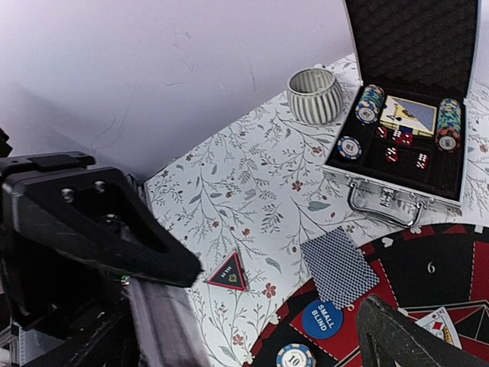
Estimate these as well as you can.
| the blue-striped poker chip at (294, 355) in-plane TCP correction | 0.052 m to the right, 0.183 m down |
| camera range to the blue-striped poker chip at (294, 355) | 0.236 m |
